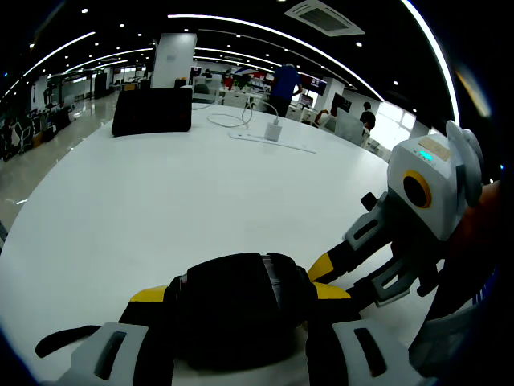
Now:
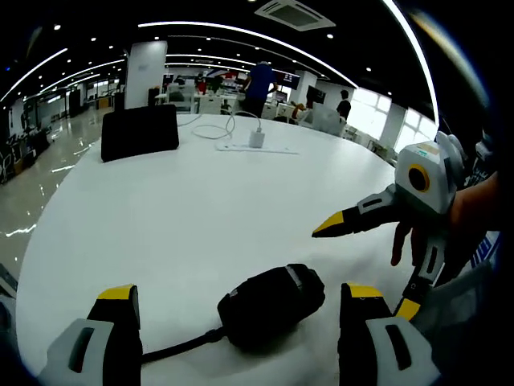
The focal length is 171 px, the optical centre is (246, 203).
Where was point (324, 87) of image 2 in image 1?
[351, 96]
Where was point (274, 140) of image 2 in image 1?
[291, 135]
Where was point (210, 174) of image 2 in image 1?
[217, 158]
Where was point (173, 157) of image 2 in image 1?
[184, 139]
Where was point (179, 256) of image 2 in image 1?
[160, 232]
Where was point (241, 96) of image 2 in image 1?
[267, 95]
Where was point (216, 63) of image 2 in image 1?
[245, 61]
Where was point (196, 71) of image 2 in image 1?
[224, 68]
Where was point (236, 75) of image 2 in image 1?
[264, 75]
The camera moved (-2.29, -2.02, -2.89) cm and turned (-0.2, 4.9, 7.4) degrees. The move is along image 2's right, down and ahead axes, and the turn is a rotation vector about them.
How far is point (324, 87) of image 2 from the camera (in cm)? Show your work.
Same point in image 1: (351, 96)
Lens distortion: too large to triangulate
Depth by eye ≈ 522.5 cm
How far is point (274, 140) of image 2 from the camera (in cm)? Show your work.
Same point in image 1: (291, 135)
Lens distortion: too large to triangulate
Depth by eye ≈ 66.3 cm
